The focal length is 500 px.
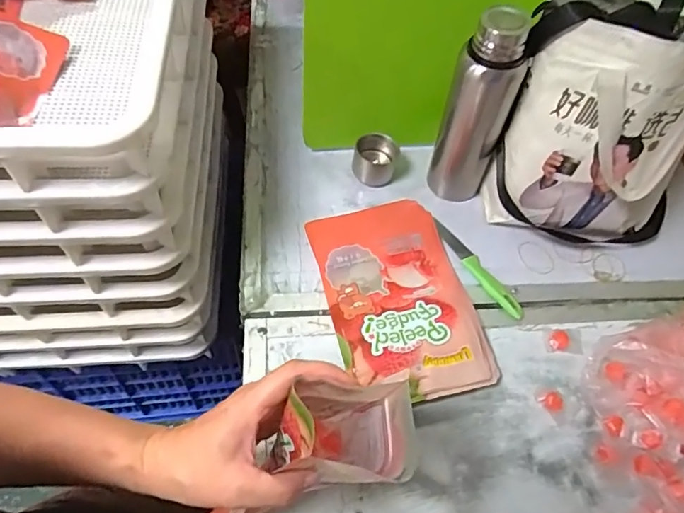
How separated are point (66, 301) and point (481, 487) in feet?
1.658

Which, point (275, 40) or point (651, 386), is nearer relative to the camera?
point (651, 386)

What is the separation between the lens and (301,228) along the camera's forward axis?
67.1 cm

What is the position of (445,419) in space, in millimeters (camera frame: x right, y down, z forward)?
(111, 177, 539)

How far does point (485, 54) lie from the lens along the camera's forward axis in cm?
53.3

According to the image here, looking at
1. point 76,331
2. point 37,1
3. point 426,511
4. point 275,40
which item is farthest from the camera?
point 275,40

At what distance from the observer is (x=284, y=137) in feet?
2.510

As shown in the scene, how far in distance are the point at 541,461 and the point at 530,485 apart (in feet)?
0.097

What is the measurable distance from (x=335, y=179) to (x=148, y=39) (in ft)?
0.993

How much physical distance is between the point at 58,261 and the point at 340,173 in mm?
382

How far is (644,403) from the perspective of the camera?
54.0 centimetres

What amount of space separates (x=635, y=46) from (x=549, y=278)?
29.1 centimetres

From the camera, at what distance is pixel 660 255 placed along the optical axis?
27.26 inches

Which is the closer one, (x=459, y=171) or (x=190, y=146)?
(x=190, y=146)

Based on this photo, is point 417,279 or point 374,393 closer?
point 374,393

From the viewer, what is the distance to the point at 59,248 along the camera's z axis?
0.539 meters

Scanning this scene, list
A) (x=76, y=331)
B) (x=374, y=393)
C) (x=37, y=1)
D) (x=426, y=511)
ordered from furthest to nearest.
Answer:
(x=76, y=331) > (x=37, y=1) > (x=426, y=511) > (x=374, y=393)

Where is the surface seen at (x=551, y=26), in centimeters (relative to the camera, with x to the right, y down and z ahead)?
(22.0, -24.1, 52.3)

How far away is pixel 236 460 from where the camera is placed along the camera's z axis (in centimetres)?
33.4

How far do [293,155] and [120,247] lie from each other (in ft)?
0.986

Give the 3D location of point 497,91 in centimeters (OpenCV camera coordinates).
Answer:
(17.7, -18.8, 57.0)

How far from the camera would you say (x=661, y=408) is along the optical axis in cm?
52.9

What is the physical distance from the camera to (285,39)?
2.931ft
